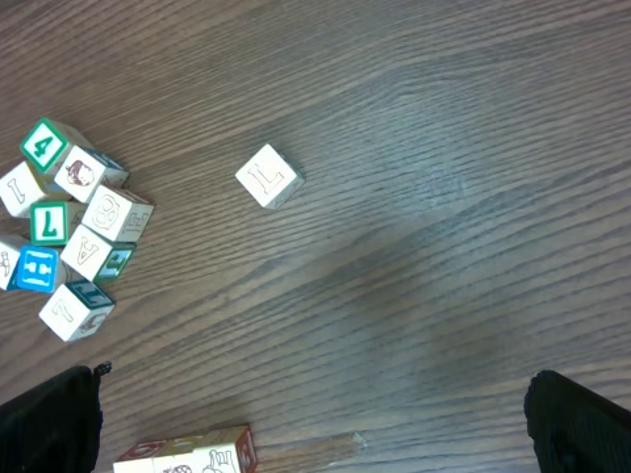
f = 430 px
Prompt: Let me check the distance from the point at (292, 305) to the point at (249, 264). Give it in centimeters. A rough figure will do.
Response: Estimated: 4cm.

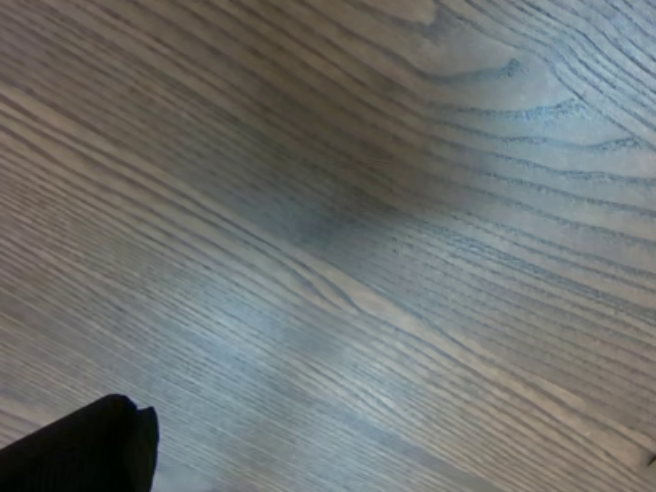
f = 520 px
Prompt: Let me check the distance from the point at (111, 258) to the point at (468, 278). Give it in centimeters. A rough figure will do.
Response: Estimated: 17cm.

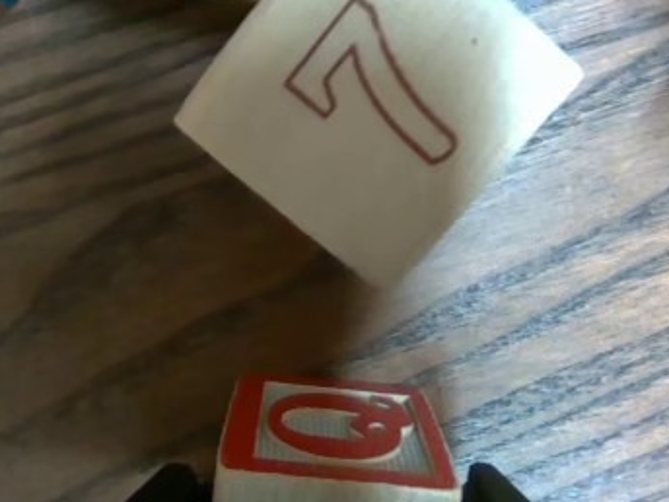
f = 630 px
Prompt: Let me check the distance from the point at (92, 61) to the point at (88, 259). Give it in centimeters. A rough figure will do.
Response: Estimated: 3cm.

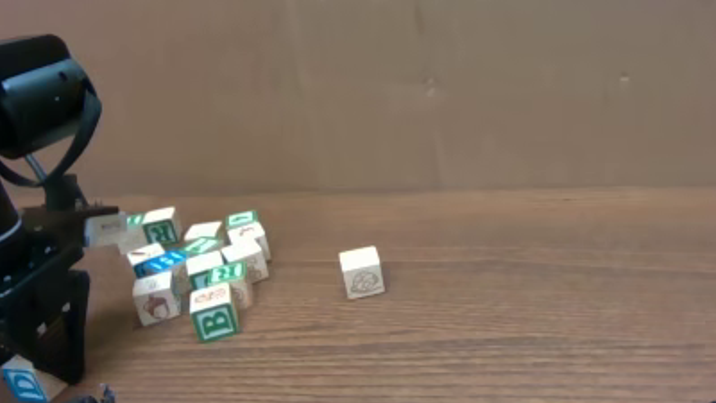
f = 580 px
Prompt: Let me check the distance from the point at (706, 334) to the point at (240, 305). Give it in centimeters. A rough figure will do.
Response: Estimated: 35cm.

